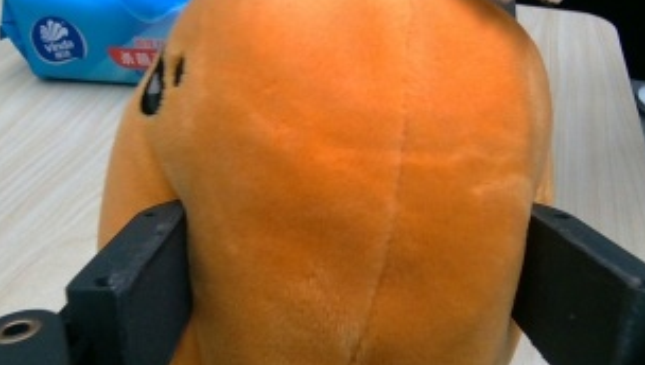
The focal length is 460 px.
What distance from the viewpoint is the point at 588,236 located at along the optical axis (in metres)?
0.08

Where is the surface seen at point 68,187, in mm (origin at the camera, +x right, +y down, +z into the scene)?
(-126, 3, 224)

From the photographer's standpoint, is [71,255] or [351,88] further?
[71,255]

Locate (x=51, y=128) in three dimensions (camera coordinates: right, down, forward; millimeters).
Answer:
(-155, -31, 259)

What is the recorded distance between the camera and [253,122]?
0.07 metres

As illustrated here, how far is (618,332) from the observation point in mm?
70

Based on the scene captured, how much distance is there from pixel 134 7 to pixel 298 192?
230 millimetres

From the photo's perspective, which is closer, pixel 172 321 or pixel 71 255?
pixel 172 321

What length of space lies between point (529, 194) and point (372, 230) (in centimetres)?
3.1

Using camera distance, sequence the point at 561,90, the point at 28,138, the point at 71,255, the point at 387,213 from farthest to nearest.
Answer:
1. the point at 561,90
2. the point at 28,138
3. the point at 71,255
4. the point at 387,213

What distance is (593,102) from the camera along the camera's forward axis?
0.28 metres

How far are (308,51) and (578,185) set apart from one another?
204 mm

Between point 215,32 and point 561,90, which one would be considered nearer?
point 215,32

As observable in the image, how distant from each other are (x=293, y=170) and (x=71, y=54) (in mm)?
261

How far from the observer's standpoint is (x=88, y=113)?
0.27m

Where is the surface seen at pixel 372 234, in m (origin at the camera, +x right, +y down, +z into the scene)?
(0.007, 0.008, 0.070)

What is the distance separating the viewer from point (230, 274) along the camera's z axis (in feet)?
0.24

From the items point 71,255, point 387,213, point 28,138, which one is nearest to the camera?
point 387,213

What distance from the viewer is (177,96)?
80 millimetres

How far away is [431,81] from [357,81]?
0.01 metres

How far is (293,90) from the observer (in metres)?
0.07

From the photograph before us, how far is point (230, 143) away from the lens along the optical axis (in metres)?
0.07

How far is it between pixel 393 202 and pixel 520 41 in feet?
0.12
